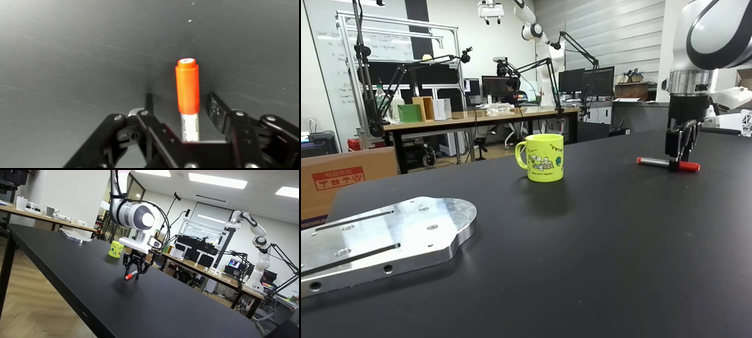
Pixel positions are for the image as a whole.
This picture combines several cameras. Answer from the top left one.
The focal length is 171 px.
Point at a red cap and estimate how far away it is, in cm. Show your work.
Pixel: (187, 86)
Edges: (186, 58), (189, 114)
Size in pixels = √((189 - 186)² + (114 - 58)²) = 56 px
True size ≈ 5.1 cm
Distance from the camera = focal length · true size / size in pixels = 171 · 5.1 / 56 = 15.6 cm
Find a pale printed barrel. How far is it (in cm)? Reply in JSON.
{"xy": [190, 127], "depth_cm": 16.4}
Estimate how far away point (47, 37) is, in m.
0.157
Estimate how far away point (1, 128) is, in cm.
19.9
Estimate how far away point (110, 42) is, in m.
0.155
